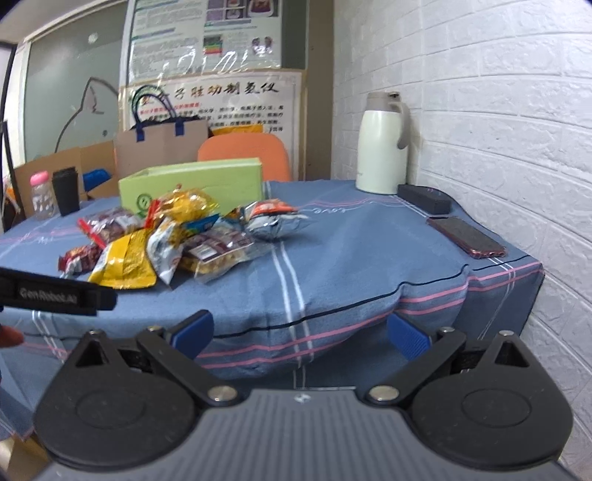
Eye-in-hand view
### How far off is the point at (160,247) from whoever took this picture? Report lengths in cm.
26.3

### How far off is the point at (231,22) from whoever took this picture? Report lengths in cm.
100.5

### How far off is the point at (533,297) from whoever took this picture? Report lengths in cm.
33.3

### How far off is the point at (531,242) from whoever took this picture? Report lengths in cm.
34.3

